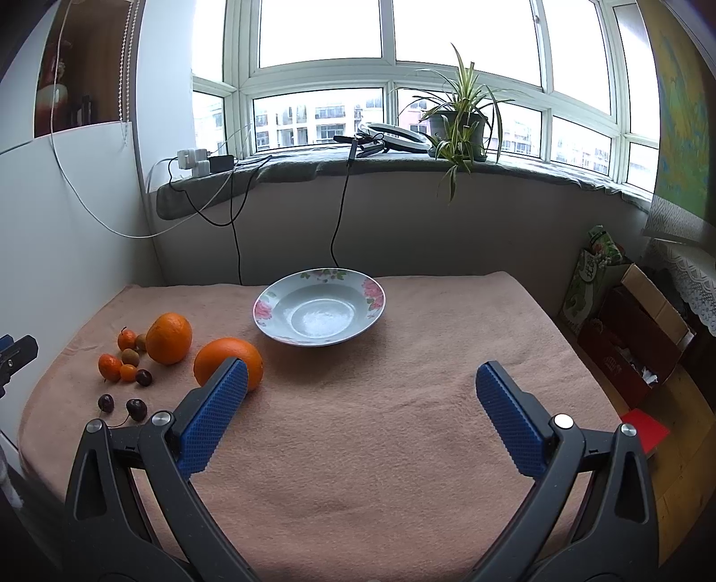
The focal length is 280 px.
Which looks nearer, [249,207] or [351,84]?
[249,207]

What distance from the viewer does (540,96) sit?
98.9cm

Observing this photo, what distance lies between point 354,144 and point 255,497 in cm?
57.6

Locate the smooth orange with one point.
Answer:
(227, 349)

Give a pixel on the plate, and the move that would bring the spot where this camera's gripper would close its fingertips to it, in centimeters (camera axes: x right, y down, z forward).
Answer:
(319, 313), offset (-5.8, 0.6, 25.6)

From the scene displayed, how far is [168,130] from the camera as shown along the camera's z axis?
55.6 centimetres

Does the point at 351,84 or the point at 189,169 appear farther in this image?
the point at 351,84

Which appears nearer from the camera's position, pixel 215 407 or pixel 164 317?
pixel 215 407

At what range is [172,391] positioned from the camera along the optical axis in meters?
0.253

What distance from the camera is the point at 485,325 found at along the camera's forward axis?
34.7 cm

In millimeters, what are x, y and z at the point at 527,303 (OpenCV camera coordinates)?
(266, 33, 379)

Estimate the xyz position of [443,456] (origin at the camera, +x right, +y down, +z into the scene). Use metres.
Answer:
(0.071, 0.148, 0.194)

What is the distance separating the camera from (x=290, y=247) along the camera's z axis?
0.578 meters

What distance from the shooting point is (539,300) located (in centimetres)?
69.0

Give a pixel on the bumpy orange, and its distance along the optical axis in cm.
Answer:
(169,338), 27.3 cm

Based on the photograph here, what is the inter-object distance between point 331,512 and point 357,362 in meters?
0.174

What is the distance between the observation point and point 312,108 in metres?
1.111

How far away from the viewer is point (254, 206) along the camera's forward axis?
0.535 meters

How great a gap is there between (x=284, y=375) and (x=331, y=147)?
1141 mm

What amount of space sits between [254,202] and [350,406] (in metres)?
0.455

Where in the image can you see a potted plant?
(461, 121)
